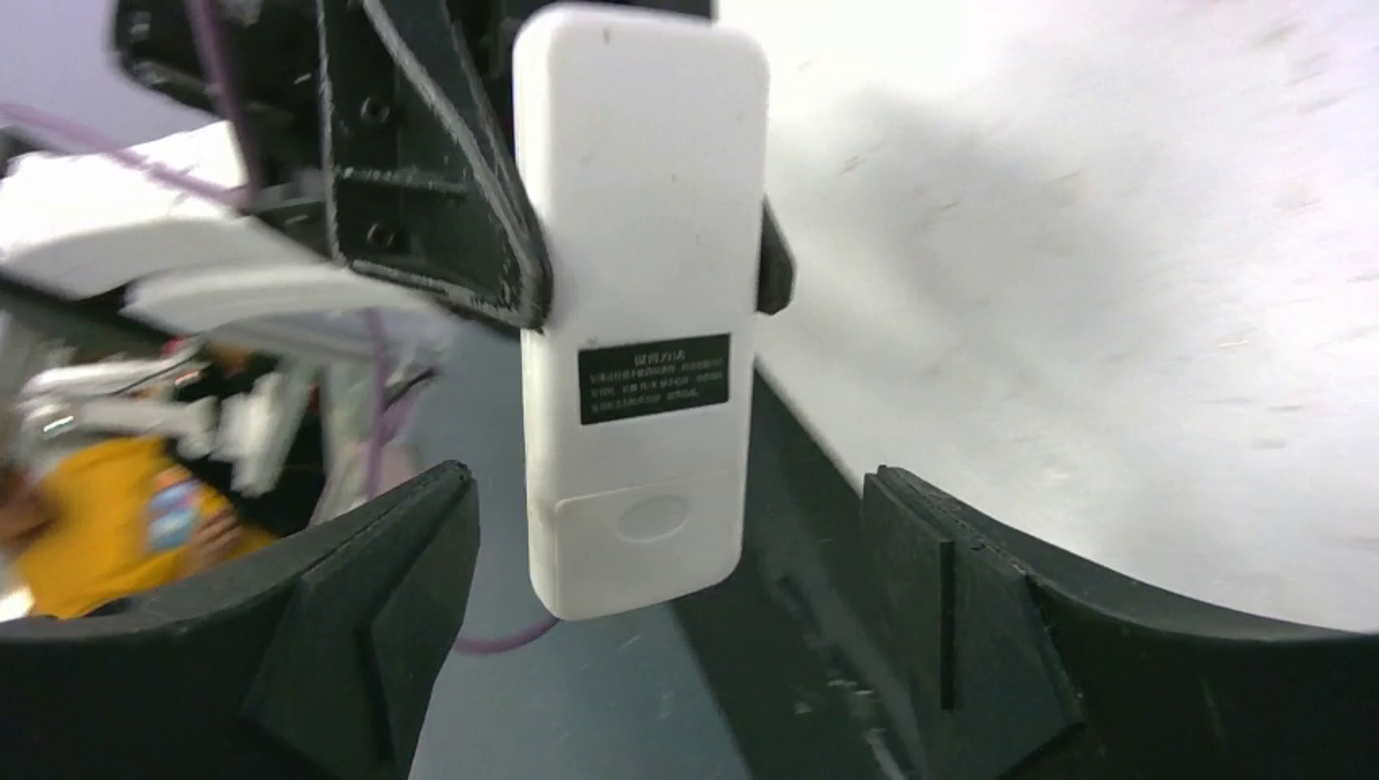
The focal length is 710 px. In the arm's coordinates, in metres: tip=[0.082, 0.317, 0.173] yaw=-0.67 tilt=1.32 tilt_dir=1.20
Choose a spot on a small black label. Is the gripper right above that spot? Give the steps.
Small black label: at (652, 377)
Where the gripper would land: (1031, 531)
Error right in the image: about 0.000 m
Error up in the image: about 0.021 m
Image right, in the arm's axes = (cos(yaw), sin(yaw)) = (cos(-0.67), sin(-0.67)) = (0.784, -0.621)
Image up, in the arm's axes = (-sin(yaw), cos(yaw)) = (0.621, 0.784)
Move = error right * image right + error up * image up = 0.000 * (0.784, -0.621) + 0.021 * (0.621, 0.784) = (0.013, 0.016) m
New position = tip + move = (0.082, 0.317) + (0.013, 0.016) = (0.095, 0.333) m
Length of the move = sqrt(0.013^2 + 0.016^2) = 0.021 m
Lined up (within 0.02 m)? 0.021 >= 0.02, so no
